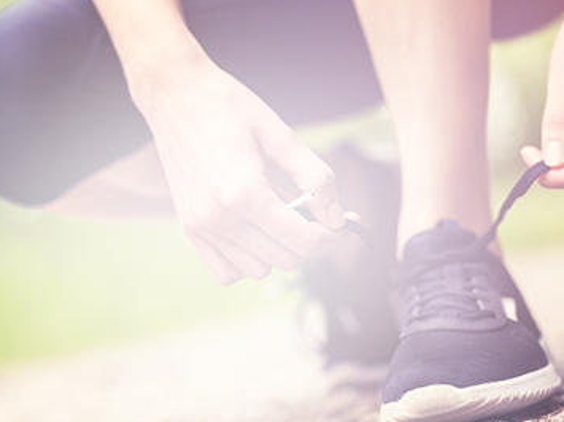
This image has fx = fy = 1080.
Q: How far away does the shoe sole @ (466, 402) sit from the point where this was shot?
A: approx. 58.8 cm
